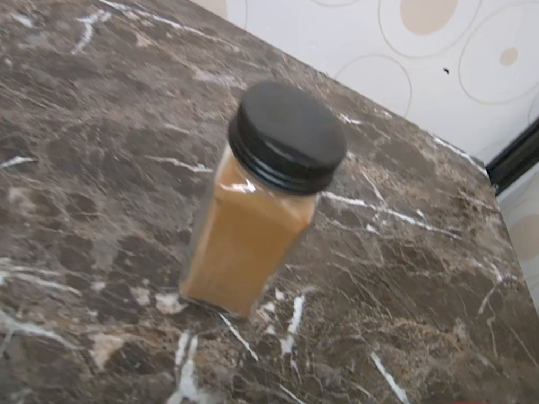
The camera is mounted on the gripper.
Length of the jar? Roughly 104 mm.
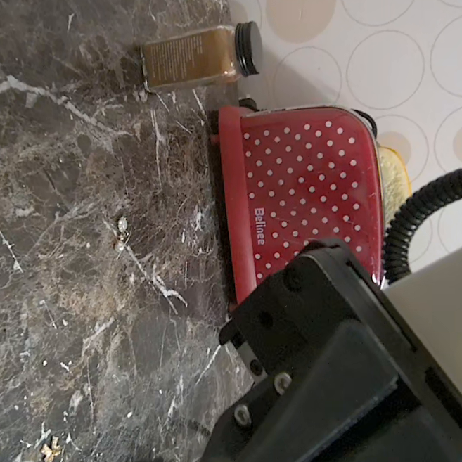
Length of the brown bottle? Roughly 108 mm.
